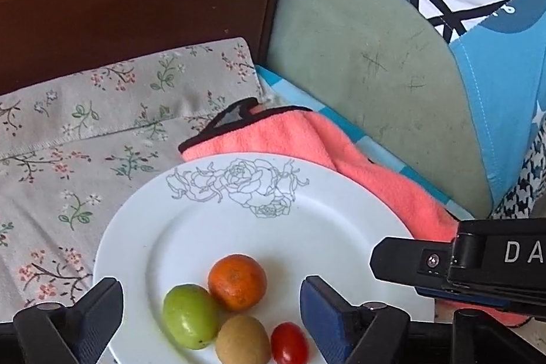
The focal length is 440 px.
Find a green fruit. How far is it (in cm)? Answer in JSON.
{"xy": [190, 316], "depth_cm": 20.9}
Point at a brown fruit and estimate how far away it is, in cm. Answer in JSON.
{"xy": [242, 343], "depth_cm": 19.9}
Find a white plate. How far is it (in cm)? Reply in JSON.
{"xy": [330, 210], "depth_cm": 29.4}
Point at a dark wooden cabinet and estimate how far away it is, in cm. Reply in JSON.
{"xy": [48, 10], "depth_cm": 33.0}
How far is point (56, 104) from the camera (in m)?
0.346
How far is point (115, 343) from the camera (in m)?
0.207
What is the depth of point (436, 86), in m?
0.344
